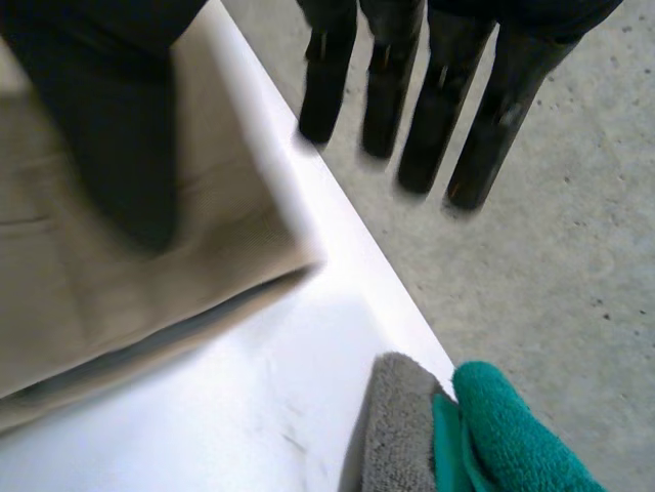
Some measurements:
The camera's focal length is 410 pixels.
> What is the Euclidean distance between pixel (x=346, y=117) and pixel (x=520, y=393) (mm)?
466 millimetres
> What is the Euclidean distance between the grey cloth at (x=394, y=441) and pixel (x=301, y=448) (mm)?
53 millimetres
> What is the Euclidean distance between pixel (x=170, y=381) and pixel (x=330, y=169) (mm)?
438 millimetres
> What is the Euclidean distance between pixel (x=548, y=452) and pixel (x=384, y=187) (mm)?
399 millimetres
> Pixel (x=548, y=452) is how far from the camera (mm)?
198 millimetres
> Which is closer to where the photo was taken from, pixel (x=301, y=448) or pixel (x=330, y=169)?
Pixel (x=301, y=448)
> I'm trying to tell which is farther from the camera, pixel (x=384, y=187) or the grey cloth at (x=394, y=441).
Pixel (x=384, y=187)
